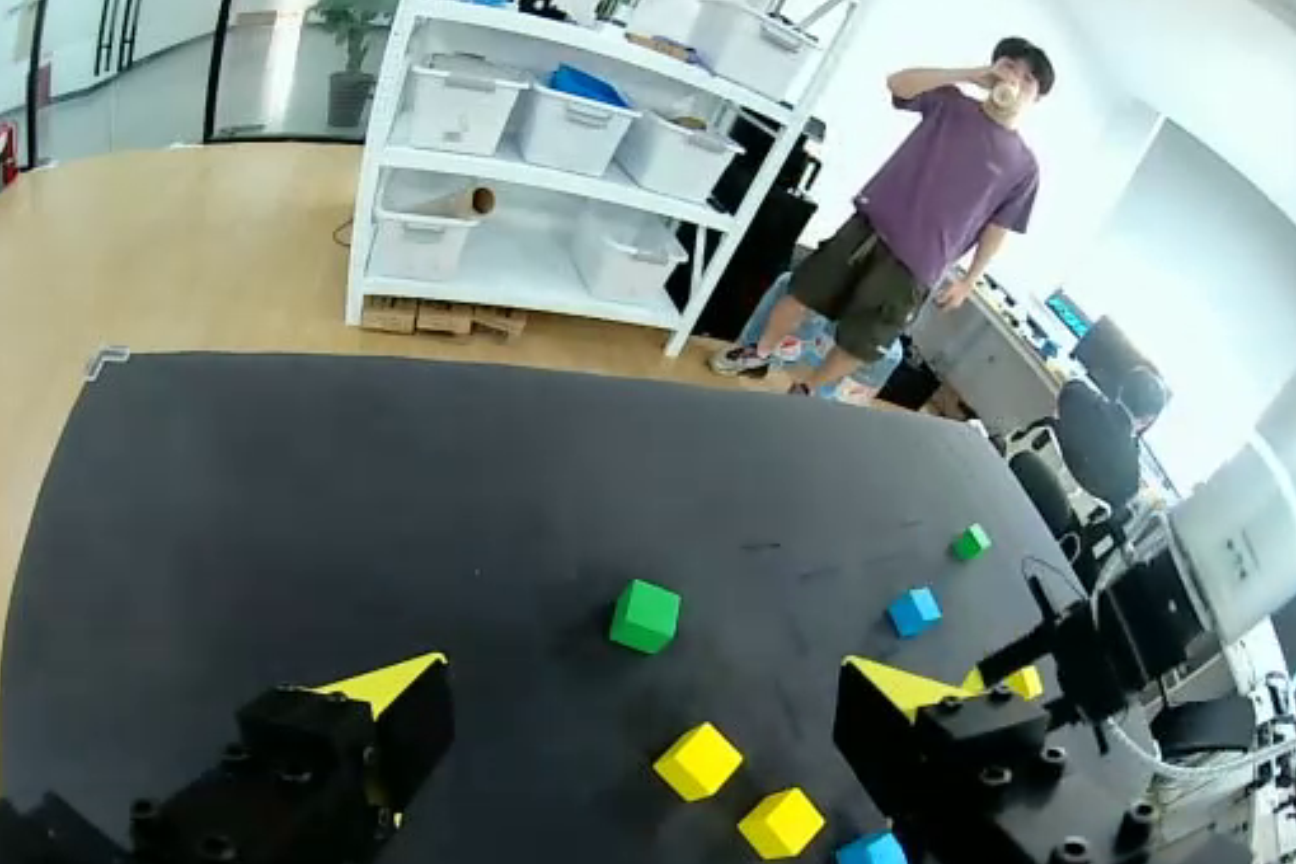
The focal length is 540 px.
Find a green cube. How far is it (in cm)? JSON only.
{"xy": [649, 611], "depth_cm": 29.7}
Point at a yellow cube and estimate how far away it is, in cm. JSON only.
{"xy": [700, 761], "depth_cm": 24.5}
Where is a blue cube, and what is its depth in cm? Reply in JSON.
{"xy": [875, 857], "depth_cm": 23.0}
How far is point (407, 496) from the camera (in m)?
0.31
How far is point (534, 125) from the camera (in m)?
1.14
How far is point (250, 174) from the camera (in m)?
1.68
